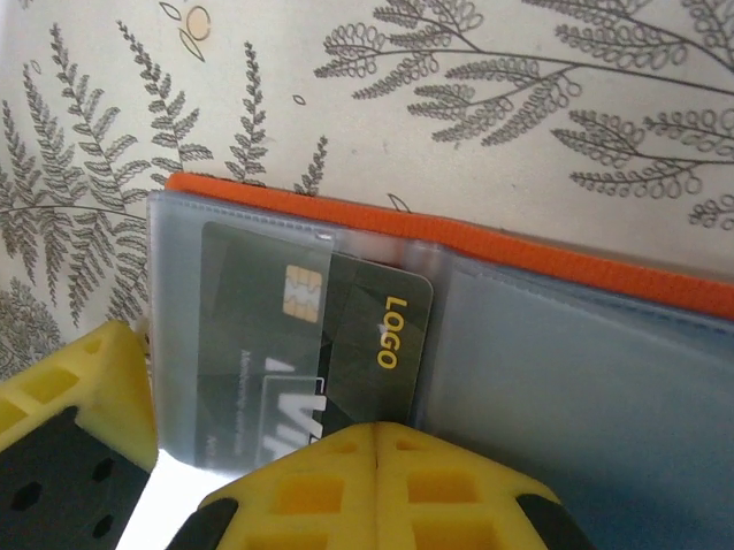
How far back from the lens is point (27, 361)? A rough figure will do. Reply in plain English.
About 18 cm.
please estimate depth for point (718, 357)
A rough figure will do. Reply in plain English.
I'd say 7 cm.
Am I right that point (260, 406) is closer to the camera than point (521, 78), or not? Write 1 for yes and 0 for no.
0
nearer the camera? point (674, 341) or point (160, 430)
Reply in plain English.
Point (674, 341).
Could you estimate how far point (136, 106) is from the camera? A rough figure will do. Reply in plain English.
It's about 12 cm away.
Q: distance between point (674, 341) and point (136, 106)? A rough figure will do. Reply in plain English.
Straight line: 13 cm.
